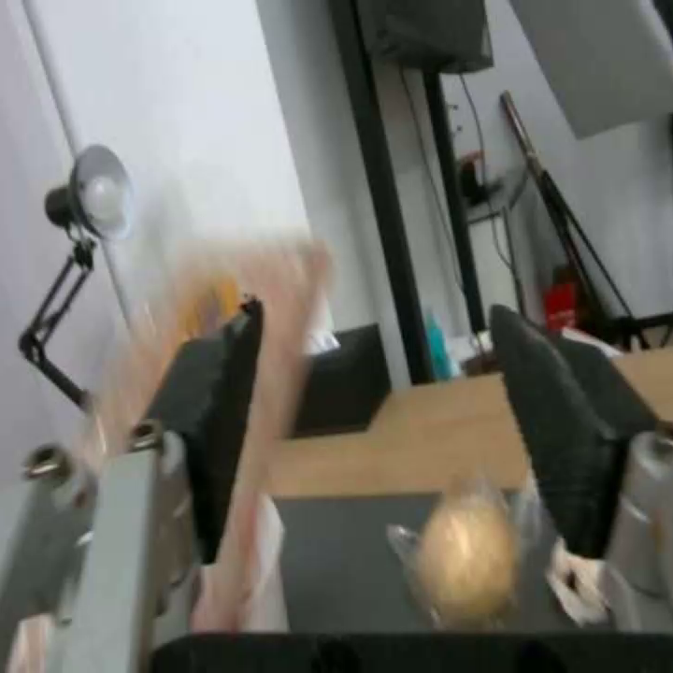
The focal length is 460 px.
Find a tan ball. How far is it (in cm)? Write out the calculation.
Location: (467, 550)
Endpoints: (416, 565), (515, 559)
Size in the image = √((515 - 416)² + (565 - 559)²) = 99 px
Actual size ≈ 7.7 cm
Distance from the camera = focal length · actual size / size in the image = 460 · 7.7 / 99 = 35.8 cm
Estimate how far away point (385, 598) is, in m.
0.405
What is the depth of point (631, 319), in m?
2.601
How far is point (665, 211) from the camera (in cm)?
244.9
